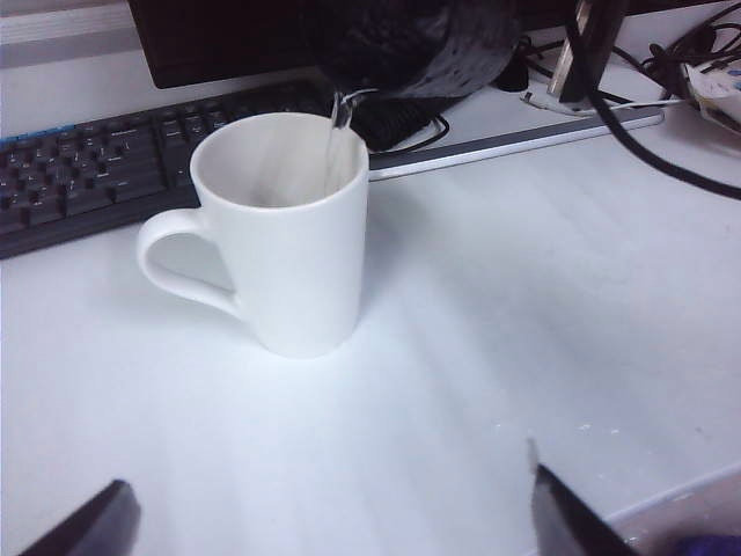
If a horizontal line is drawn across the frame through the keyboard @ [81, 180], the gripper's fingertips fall below it.
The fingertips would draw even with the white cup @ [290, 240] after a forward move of 6.2 inches.
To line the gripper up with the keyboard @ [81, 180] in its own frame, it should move 8.7 inches left and 2.0 inches down.
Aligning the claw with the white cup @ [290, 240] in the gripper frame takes 1.4 inches left and 0.9 inches down.
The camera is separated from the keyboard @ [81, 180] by 15.9 inches.
